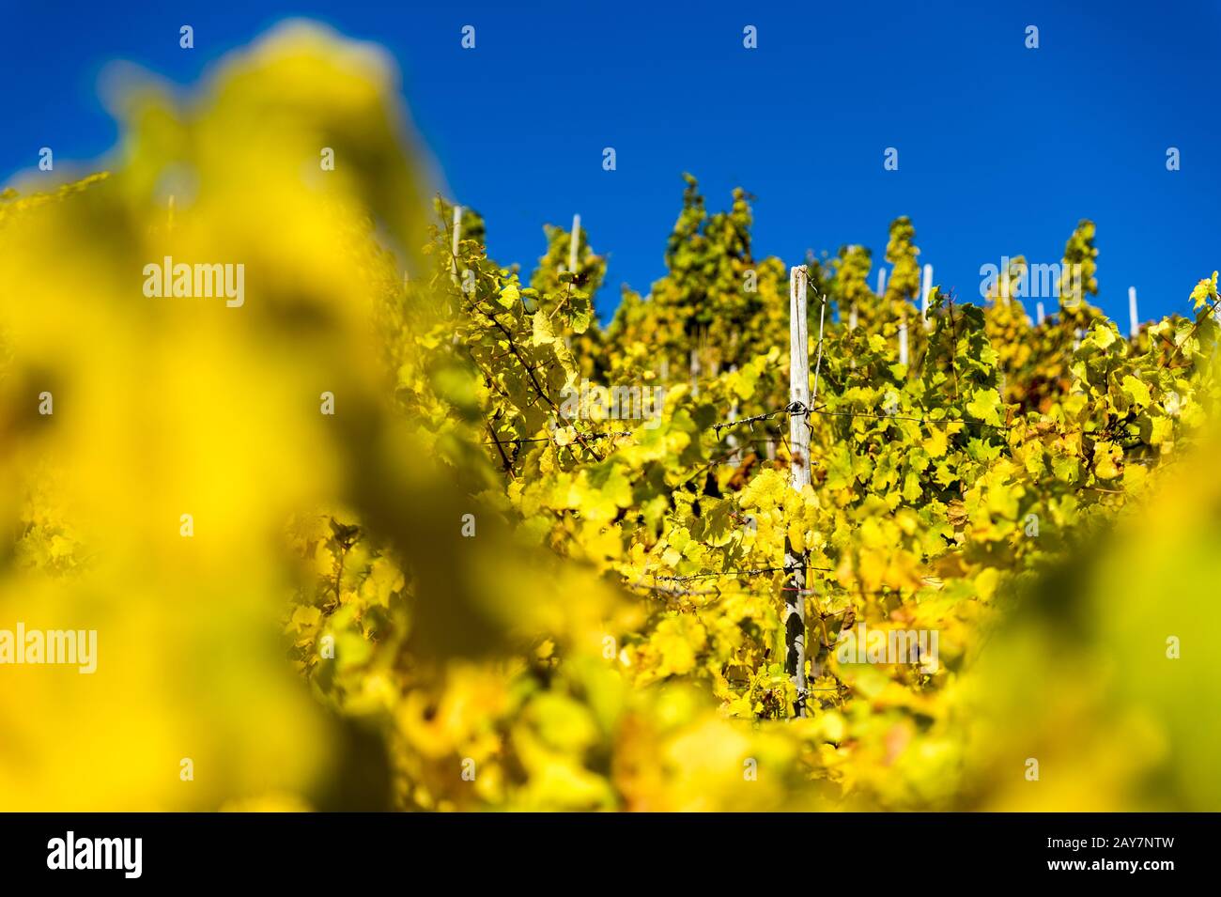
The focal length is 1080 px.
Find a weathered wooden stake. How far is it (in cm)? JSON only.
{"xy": [795, 482], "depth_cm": 385.5}
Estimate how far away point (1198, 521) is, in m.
1.488
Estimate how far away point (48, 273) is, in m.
1.480
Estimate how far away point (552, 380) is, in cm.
326.9
